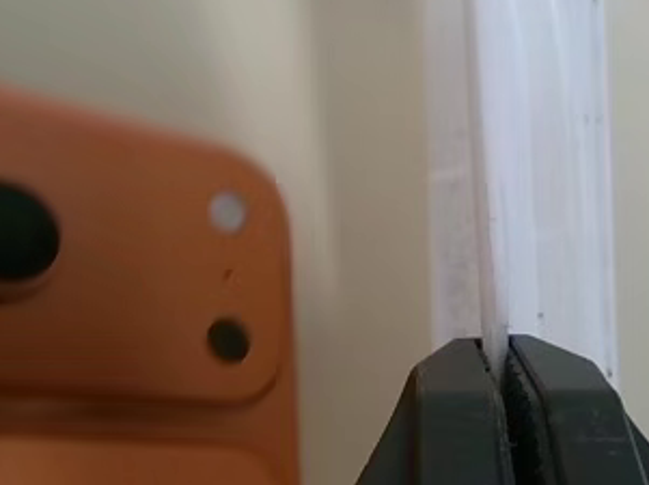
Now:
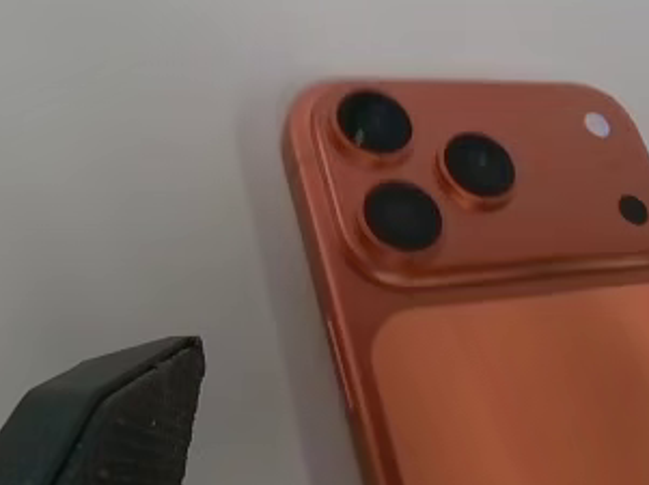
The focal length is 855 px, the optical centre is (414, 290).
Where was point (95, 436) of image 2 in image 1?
on the gripper
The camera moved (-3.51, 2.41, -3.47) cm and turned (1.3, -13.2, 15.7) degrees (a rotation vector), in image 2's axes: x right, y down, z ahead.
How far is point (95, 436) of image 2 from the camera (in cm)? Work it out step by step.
In image 1: it moves with the camera, so can't triangulate
Depth ≈ 7.2 cm
